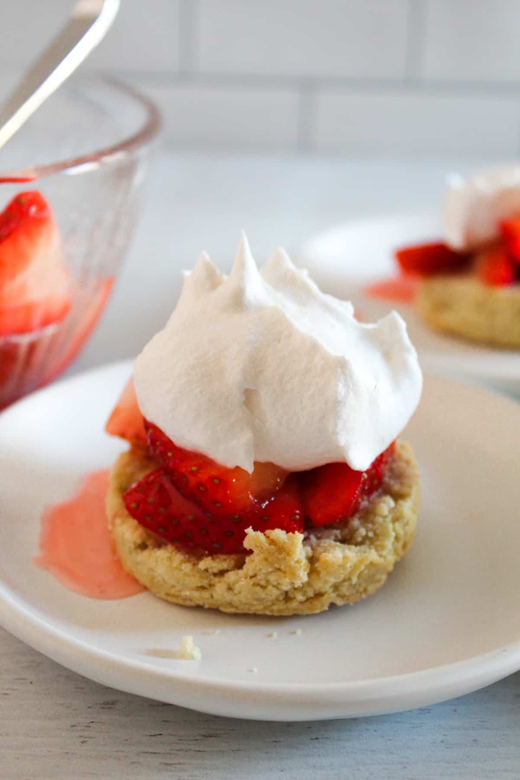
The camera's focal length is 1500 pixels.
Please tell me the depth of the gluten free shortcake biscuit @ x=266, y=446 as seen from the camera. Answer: 34.8 cm.
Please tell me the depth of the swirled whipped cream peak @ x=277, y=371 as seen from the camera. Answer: 34.7 cm.
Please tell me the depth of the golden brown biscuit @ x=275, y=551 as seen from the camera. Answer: 34.4 cm.
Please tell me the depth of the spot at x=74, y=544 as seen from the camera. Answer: 37.0 cm.
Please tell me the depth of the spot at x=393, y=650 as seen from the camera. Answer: 33.3 cm.
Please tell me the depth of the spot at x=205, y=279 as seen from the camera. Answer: 36.4 cm.
